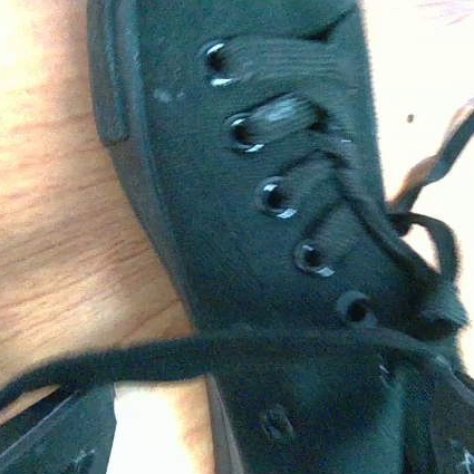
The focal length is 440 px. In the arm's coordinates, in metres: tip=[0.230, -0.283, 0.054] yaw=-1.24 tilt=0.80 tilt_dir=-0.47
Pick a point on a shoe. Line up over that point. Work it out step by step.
Shoe: at (241, 139)
Where the gripper would land: (267, 396)
Gap right in the image ~ -0.007 m
Gap up in the image ~ 0.057 m
Image right, in the arm's axes = (cos(yaw), sin(yaw)) = (cos(-1.24), sin(-1.24)) = (0.325, -0.946)
Image up, in the arm's axes = (-sin(yaw), cos(yaw)) = (0.946, 0.325)
Move = gap right * image right + gap up * image up = -0.007 * (0.325, -0.946) + 0.057 * (0.946, 0.325) = (0.052, 0.025) m
Target = tip + move = (0.230, -0.283) + (0.052, 0.025) = (0.282, -0.258) m
Distance to move = sqrt(0.052**2 + 0.025**2) = 0.058 m
Already lined up (within 0.02 m)? 0.058 >= 0.02, so no
